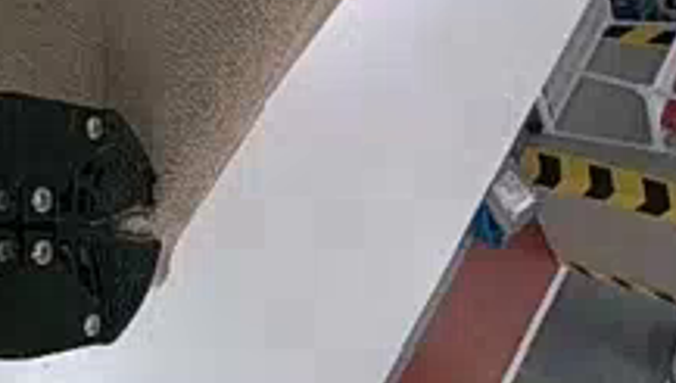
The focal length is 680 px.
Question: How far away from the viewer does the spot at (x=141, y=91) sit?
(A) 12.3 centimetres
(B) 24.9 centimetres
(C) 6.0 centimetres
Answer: B

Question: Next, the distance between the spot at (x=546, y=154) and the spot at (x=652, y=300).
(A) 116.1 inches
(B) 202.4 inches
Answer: A

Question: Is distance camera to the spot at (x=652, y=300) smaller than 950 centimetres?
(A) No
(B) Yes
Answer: B

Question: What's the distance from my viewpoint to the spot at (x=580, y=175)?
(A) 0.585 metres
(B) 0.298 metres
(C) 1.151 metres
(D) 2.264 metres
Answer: D

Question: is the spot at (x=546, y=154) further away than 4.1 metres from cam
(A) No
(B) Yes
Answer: A

